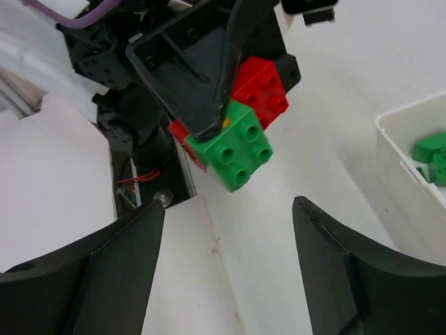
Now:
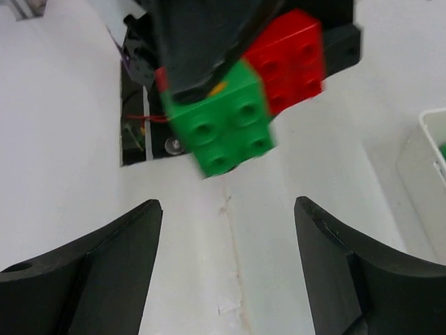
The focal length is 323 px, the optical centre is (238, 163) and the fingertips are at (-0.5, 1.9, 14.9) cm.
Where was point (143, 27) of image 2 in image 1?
[111, 101]
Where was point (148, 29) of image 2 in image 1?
[116, 101]
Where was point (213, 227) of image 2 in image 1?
[206, 269]
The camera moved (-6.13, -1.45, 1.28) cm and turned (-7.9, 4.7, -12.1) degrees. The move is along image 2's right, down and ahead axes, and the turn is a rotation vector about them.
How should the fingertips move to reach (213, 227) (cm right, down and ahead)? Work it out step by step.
In image 1: (206, 269)
Lens distortion: small
Corrected for the turn = (206, 269) rotated by (7.9, -4.7, 12.1) degrees = (164, 211)
Shift in x = 164 - 213 = -49 px
Pixels from centre = 164 - 238 = -74 px
Depth = (focal length * move right - pixels from centre * move ahead) / shift = (323 * (-6.13) - (-74) * 1.28) / (-49) = (-1979.99 - (-94.72)) / (-49) = -1885.27 / (-49) = 38.5 cm
Right of the camera = (x - centre x) * depth / focal length = (213 - 238) * 38.5 / 323 = -3.0 cm
Down from the camera = (y - centre y) * depth / focal length = (227 - 163) * 38.5 / 323 = 7.6 cm
From the fingertips = (right, down, depth) - fingertips = (-3.0, 7.6, 38.5) - (-0.5, 1.9, 14.9) = (-2.5, 5.7, 23.6) cm
Between the fingers? no
